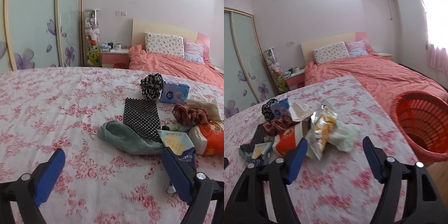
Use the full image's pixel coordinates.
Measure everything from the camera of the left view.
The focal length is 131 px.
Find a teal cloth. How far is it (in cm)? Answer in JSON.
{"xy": [125, 136], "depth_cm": 21.0}
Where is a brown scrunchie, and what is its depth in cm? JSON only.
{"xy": [189, 113], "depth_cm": 22.0}
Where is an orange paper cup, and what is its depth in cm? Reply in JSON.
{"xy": [210, 138], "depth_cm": 18.2}
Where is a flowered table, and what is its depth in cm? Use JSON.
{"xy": [29, 104], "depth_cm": 29.7}
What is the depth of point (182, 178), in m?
0.07
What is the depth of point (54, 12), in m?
1.03
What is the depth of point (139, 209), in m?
0.13
